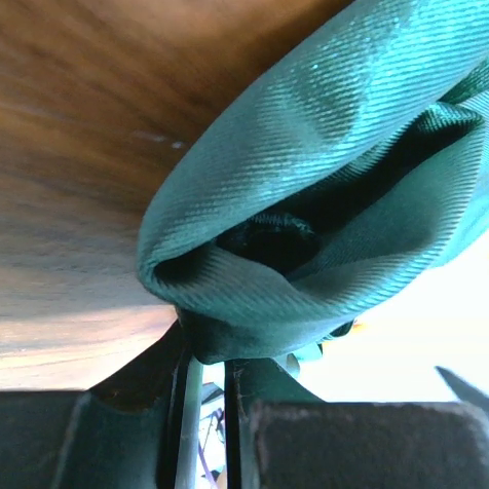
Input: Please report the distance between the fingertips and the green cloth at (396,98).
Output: 10.4 cm.
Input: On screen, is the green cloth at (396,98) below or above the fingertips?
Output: Above.
